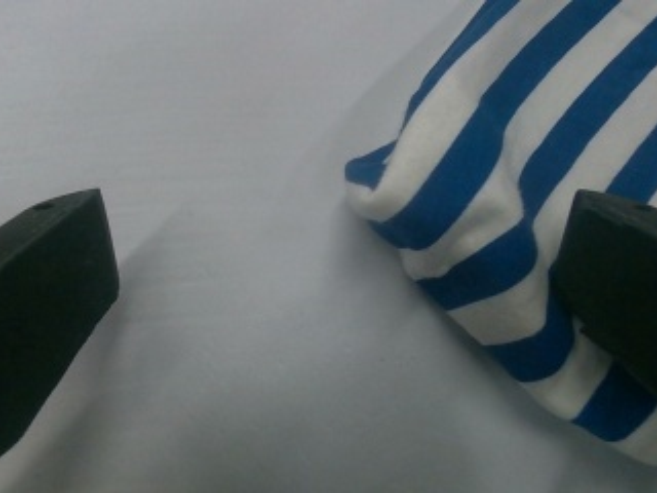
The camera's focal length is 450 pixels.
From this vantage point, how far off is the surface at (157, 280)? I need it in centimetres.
Close to 10.2 centimetres.

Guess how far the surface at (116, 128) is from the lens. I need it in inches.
I'd estimate 4.5 inches.

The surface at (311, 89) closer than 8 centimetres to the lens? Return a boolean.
False

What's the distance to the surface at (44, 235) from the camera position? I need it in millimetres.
Somewhere near 66 millimetres.

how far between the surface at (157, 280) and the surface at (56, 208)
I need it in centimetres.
~3.3 centimetres

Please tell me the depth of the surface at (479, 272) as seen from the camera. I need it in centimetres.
It's about 8.5 centimetres away.

